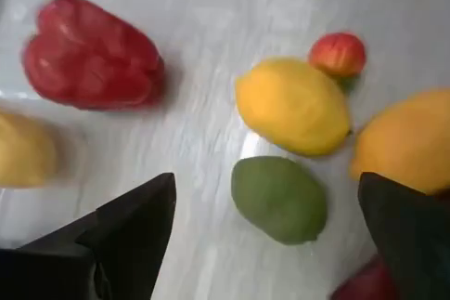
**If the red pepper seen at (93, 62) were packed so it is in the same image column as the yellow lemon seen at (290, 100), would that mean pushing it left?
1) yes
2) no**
2) no

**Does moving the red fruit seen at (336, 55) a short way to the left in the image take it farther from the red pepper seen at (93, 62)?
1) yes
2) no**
2) no

